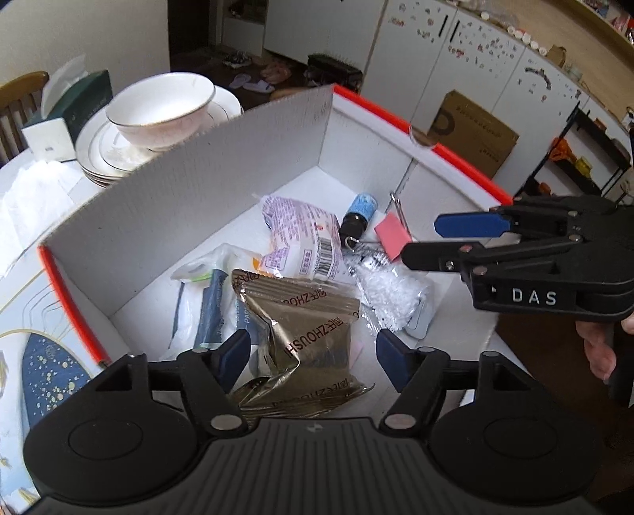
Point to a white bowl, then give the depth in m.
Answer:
[159,107], 0.262 m

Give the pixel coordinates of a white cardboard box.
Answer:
(222,166)

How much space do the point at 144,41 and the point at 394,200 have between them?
115.2 centimetres

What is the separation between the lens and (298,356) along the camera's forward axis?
15.5cm

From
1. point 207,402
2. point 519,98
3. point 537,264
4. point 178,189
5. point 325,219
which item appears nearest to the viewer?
point 207,402

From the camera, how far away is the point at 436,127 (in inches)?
55.24

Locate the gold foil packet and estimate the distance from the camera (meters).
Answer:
(313, 329), 0.167 meters

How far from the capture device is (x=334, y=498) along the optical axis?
0.127ft

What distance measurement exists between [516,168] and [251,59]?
222.5 cm

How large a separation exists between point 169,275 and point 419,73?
1.77 meters

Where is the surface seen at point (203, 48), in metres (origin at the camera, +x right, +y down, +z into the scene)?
(-1.087, -2.135, 2.210)

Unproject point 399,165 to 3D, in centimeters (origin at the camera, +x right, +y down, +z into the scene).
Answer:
(8.1, -9.4, 26.4)

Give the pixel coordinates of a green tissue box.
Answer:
(79,99)

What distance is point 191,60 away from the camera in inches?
79.96

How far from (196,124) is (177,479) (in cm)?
29.3

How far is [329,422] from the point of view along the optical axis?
0.197ft

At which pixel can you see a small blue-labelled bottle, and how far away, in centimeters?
(359, 210), 27.8 centimeters

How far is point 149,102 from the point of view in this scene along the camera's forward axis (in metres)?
0.26

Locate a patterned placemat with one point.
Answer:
(24, 329)

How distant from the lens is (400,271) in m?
0.23

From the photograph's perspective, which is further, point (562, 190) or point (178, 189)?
point (562, 190)

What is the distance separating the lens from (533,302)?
9.9 centimetres
